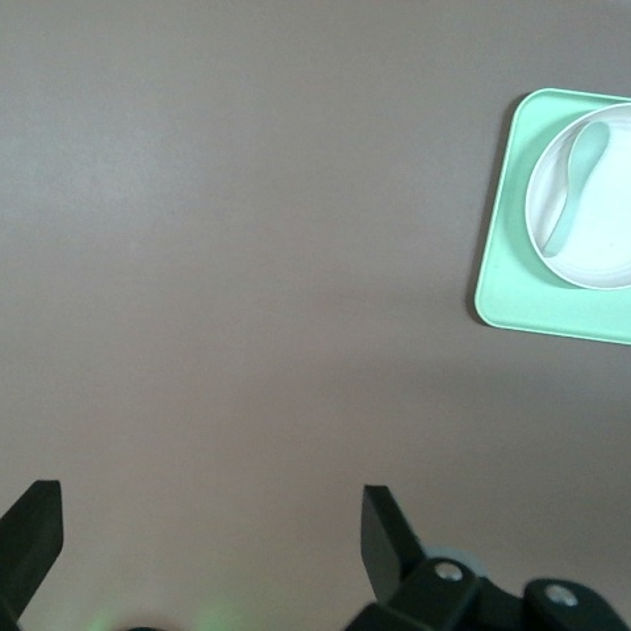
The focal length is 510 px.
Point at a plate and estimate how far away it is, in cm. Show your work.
Location: (613, 249)
Opposite edges: (593, 112), (593, 288)
Size in pixels = 288 − 112 = 176 px
True size ≈ 19.1 cm
Distance = focal length × true size / size in pixels = 510 × 19.1 / 176 = 55.3 cm
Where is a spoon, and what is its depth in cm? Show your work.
Location: (592, 138)
Opposite edges: (542, 256), (600, 121)
Size in pixels = √((600 − 542)² + (256 − 121)²) = 147 px
True size ≈ 15.1 cm
Distance = focal length × true size / size in pixels = 510 × 15.1 / 147 = 52.4 cm
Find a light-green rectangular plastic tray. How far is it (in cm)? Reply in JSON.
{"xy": [519, 296], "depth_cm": 59.2}
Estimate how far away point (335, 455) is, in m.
0.64
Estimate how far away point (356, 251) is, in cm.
59.3
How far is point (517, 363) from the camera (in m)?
0.61
